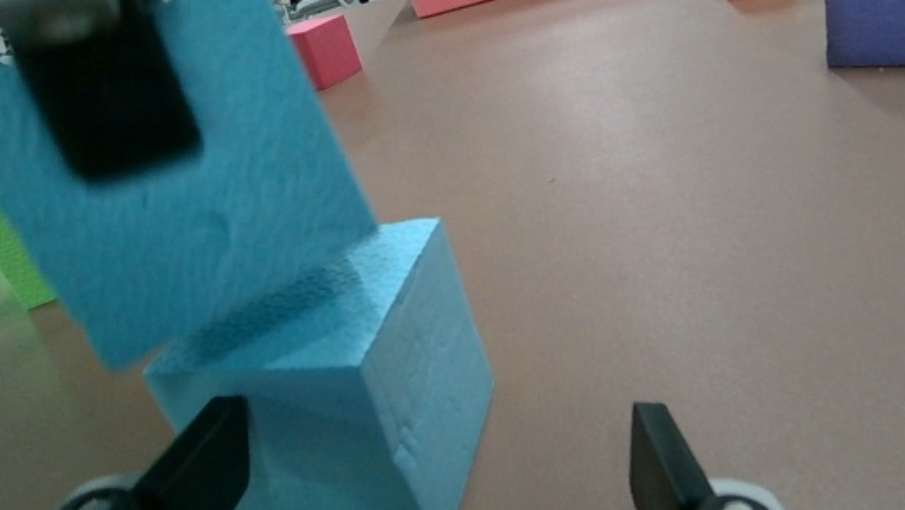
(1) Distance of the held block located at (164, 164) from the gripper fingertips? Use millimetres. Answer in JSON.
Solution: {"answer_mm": 89}
